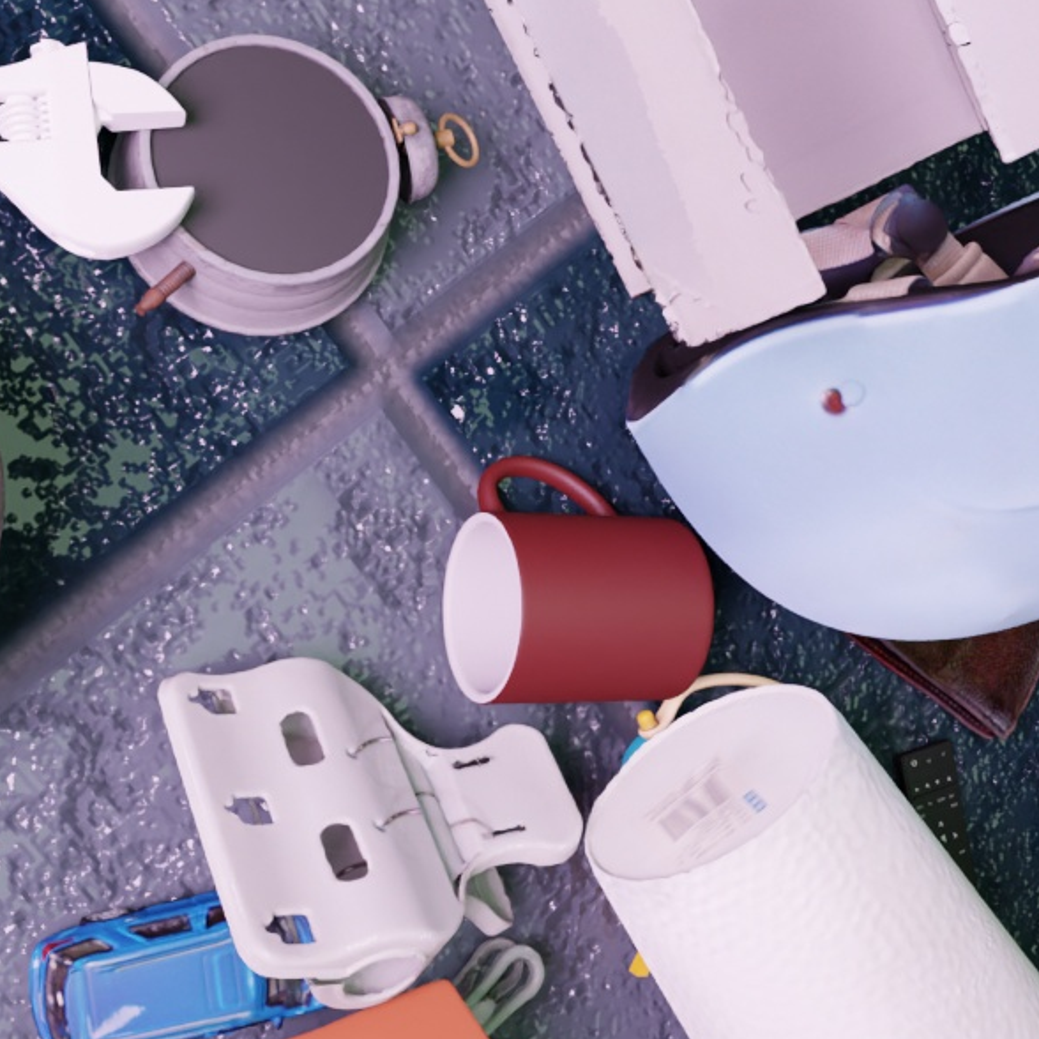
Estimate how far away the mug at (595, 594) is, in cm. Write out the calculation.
Opposite edges: (443, 583), (713, 582)
True size ≈ 10.6 cm
Size in the image = √((713 − 443)² + (583 − 582)²) = 270 px
Focal length ≈ 1620 px
Depth = focal length × true size ÷ size in the image = 1620 × 10.6 ÷ 270 = 63.6 cm
